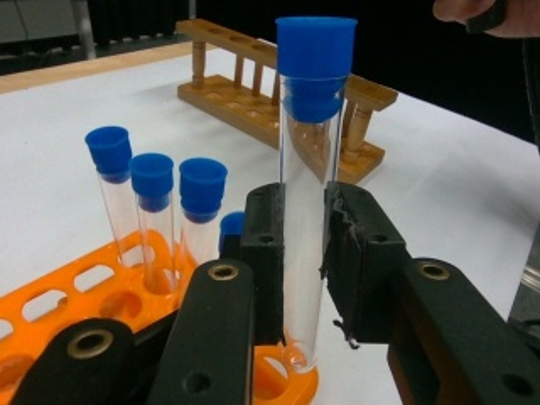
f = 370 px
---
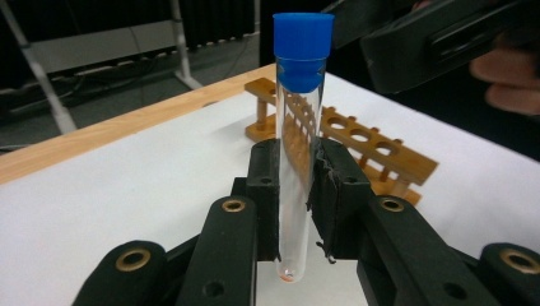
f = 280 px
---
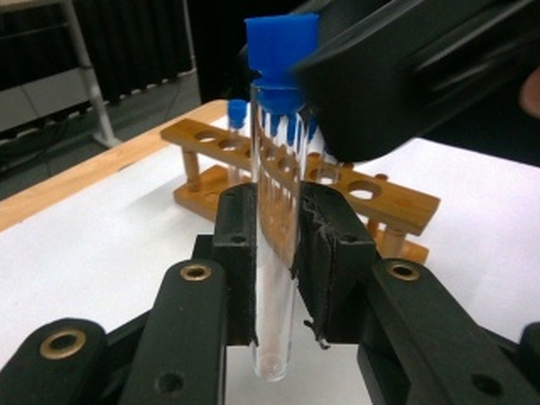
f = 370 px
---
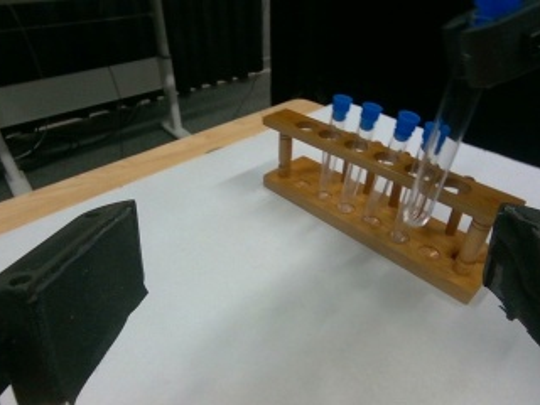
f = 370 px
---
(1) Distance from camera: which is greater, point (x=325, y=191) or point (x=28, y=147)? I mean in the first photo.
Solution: Point (x=28, y=147).
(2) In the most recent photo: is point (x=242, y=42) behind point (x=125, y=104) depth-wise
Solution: yes
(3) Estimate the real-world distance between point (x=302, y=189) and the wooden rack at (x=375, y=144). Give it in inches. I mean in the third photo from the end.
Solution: Just about 8.4 inches.
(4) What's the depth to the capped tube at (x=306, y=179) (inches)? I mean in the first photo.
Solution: That's 3.1 inches.
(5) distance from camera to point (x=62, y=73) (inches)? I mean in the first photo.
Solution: I'd say 19.7 inches.
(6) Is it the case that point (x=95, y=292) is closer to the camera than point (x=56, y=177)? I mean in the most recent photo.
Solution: yes
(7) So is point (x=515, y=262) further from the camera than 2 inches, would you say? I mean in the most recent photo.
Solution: yes
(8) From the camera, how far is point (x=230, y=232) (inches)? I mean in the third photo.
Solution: Roughly 3.1 inches.
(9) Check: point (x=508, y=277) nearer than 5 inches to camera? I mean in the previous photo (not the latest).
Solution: no
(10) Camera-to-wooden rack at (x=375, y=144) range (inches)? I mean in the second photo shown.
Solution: About 10.9 inches from the camera.
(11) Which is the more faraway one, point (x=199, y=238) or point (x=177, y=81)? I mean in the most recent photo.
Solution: I'd go with point (x=177, y=81).
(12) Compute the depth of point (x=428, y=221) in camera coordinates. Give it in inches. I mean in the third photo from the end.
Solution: I'd estimate 12.3 inches.
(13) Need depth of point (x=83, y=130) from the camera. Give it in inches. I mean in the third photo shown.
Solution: 78.1 inches, roughly.
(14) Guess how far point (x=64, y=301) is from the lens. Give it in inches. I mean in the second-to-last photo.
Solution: 11.3 inches, roughly.
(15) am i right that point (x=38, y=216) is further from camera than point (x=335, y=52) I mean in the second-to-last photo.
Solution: yes
